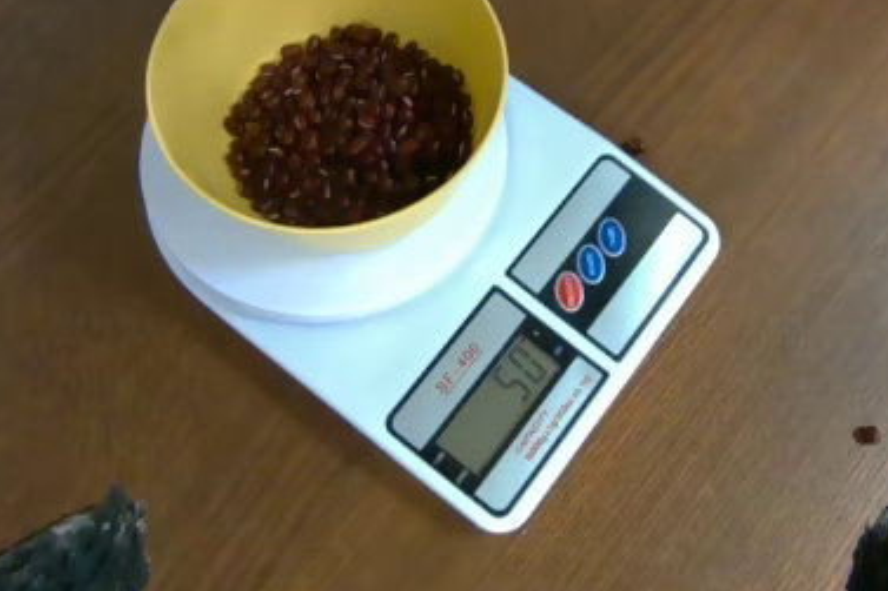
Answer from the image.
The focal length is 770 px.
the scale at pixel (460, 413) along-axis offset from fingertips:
16.2 centimeters
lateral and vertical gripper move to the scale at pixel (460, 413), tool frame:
Left 1.8 centimeters and down 9.5 centimeters
